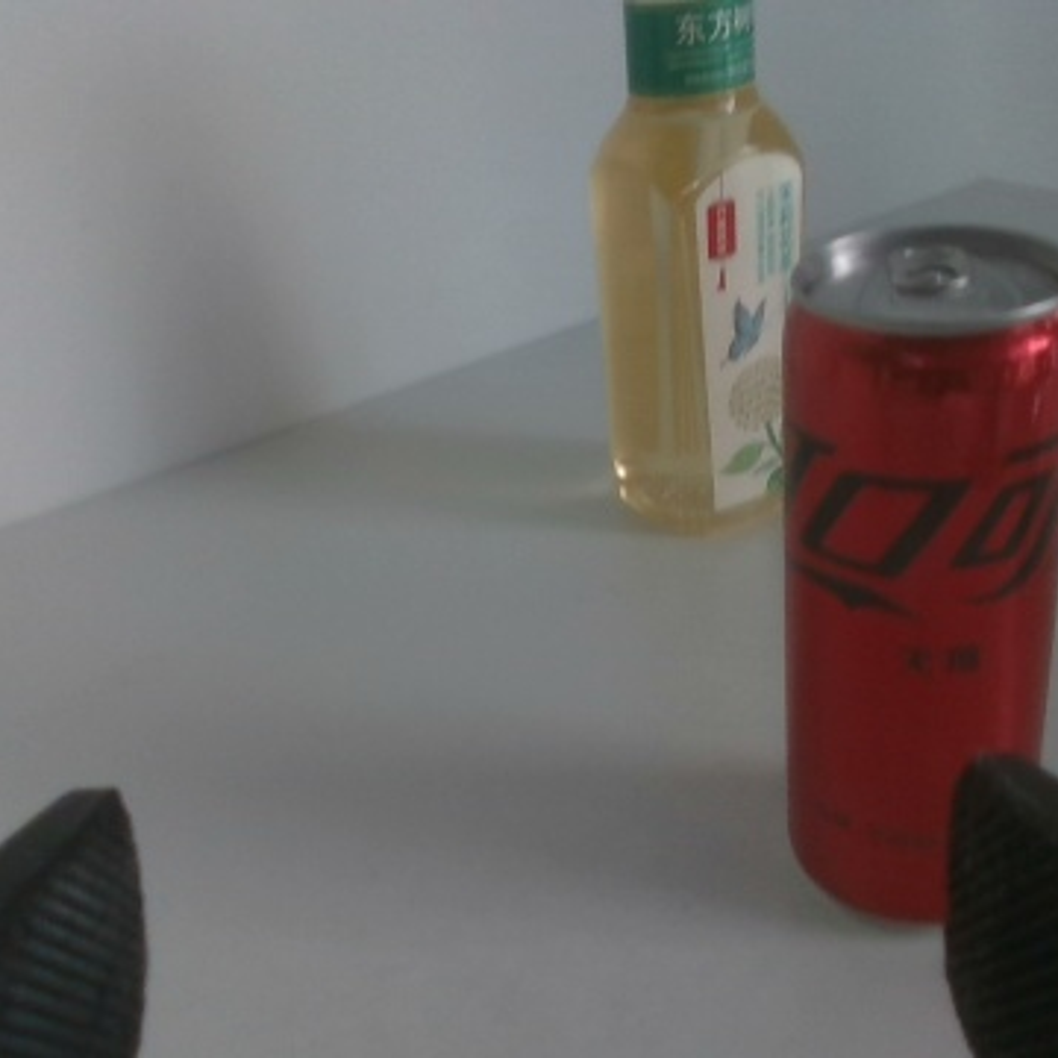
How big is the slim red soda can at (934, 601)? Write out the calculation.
True size ≈ 15.5 cm
Opposite edges: (934, 230), (934, 918)
Size in pixels = 918 - 230 = 688 px
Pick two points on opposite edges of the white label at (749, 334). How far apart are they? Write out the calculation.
True size ≈ 12.3 cm
Opposite edges: (749, 160), (749, 498)
Size in pixels = 498 - 160 = 338 px
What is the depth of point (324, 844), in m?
0.362
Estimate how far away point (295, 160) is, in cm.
57.1
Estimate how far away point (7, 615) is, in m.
0.492
